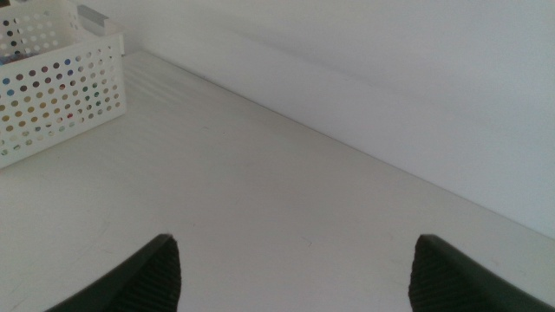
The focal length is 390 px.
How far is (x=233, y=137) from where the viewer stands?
642mm

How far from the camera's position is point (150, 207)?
50.8 centimetres

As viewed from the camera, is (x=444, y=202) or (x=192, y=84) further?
(x=192, y=84)

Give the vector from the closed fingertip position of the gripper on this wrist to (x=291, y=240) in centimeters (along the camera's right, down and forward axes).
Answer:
(1.2, 7.4, 37.0)

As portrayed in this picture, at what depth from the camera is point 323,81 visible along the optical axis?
625mm

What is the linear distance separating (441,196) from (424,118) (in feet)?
0.385

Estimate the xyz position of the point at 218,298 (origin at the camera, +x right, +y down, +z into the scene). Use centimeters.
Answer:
(-6.2, 15.2, 41.9)

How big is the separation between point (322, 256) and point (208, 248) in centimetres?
13.6

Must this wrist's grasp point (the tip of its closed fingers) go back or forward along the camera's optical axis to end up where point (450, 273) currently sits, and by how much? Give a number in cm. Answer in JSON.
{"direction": "back", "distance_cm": 2.4}

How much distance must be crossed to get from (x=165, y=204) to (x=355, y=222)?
0.823 feet

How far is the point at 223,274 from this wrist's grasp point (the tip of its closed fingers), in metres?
0.346

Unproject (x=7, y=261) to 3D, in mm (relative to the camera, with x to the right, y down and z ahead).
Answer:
(-295, 115, 429)

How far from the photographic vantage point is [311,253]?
0.476 metres

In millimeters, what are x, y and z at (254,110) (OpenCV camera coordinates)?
(-41, -82, 712)

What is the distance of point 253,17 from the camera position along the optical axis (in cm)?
64.0

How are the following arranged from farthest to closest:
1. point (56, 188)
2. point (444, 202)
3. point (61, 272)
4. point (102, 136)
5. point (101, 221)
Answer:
point (102, 136), point (444, 202), point (56, 188), point (101, 221), point (61, 272)

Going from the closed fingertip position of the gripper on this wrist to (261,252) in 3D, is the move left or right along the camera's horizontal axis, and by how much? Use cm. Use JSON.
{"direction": "left", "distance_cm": 2.6}

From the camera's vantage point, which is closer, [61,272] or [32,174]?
[61,272]

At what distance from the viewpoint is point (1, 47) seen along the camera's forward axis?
0.602 meters

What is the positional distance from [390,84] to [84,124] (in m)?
0.454

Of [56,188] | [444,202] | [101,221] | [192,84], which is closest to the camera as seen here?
[101,221]

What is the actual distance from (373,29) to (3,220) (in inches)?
20.70

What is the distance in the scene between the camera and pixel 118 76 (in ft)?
1.977

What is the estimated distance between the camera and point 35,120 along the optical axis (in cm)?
52.7

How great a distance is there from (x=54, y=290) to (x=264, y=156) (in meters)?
0.325

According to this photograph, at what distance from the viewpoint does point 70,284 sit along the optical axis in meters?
0.415

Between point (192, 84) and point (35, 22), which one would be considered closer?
point (35, 22)
